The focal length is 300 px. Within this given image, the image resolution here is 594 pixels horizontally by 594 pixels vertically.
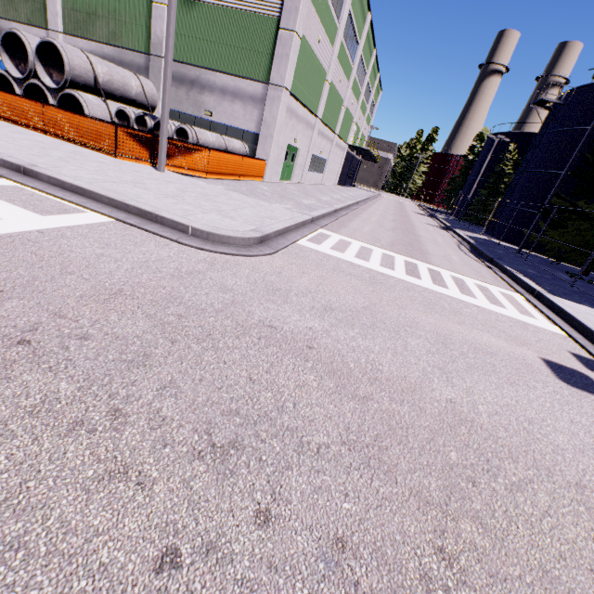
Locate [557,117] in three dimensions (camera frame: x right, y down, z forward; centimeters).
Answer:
(2141, -1477, 2442)

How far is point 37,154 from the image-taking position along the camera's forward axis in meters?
7.89

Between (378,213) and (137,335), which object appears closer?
(137,335)

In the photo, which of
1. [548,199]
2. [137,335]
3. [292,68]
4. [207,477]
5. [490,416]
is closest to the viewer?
[207,477]

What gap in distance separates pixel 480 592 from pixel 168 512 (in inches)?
72.3

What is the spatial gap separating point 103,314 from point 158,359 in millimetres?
919

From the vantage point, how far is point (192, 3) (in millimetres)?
16656

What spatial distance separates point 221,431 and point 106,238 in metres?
4.09

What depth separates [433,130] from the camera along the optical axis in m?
71.1

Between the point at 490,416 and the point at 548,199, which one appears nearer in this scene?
the point at 490,416

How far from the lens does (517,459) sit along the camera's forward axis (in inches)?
108

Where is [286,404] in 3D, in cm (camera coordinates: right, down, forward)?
(-9, 94, 261)

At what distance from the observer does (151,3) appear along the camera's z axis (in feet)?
56.7

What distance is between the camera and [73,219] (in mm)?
5176

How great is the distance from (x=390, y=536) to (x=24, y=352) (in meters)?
3.01

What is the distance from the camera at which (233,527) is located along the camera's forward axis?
65.9 inches

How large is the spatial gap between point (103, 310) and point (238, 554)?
2624 mm

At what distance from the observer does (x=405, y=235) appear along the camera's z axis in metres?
14.4

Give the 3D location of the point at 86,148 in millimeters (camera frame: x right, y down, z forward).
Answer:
(-7791, -5521, 11008)

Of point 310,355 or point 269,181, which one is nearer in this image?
point 310,355

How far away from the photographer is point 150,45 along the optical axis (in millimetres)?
17875

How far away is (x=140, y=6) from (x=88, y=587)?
85.0 ft

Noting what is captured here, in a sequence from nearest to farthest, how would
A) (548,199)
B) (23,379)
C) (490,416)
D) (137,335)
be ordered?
(23,379) < (137,335) < (490,416) < (548,199)
